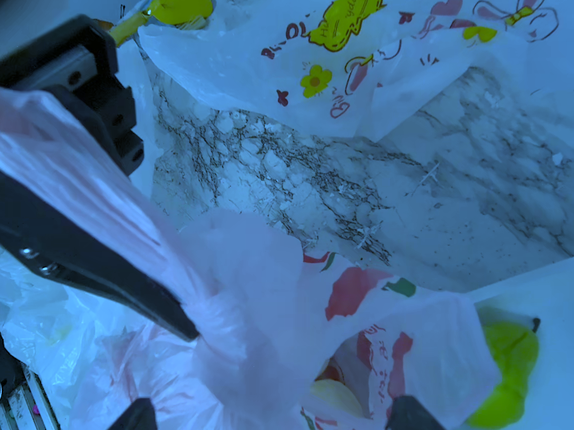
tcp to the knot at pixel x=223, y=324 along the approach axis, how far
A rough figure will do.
2 cm
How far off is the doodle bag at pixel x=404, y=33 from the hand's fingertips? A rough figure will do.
34 cm
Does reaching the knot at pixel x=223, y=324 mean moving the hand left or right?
Left
